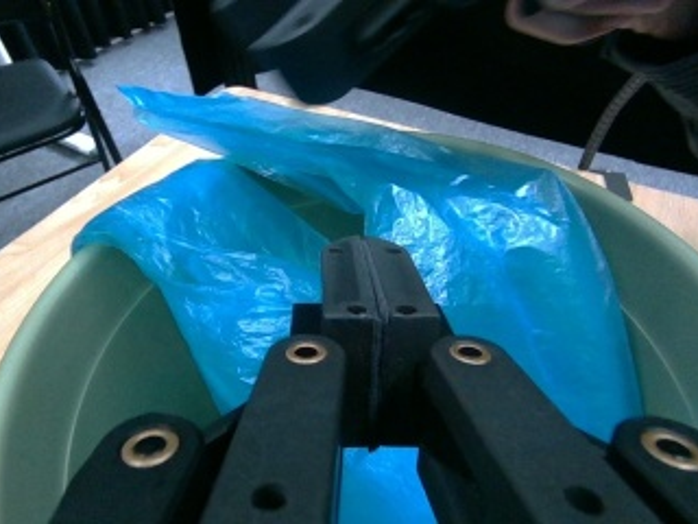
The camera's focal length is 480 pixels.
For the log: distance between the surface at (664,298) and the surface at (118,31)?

262.0 centimeters

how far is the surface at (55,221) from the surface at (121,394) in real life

38.2 centimeters

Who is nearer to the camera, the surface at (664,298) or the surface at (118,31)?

the surface at (664,298)

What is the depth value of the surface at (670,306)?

16.3 centimeters

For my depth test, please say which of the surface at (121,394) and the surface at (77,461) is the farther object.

the surface at (121,394)

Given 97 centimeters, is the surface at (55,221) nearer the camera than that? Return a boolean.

true

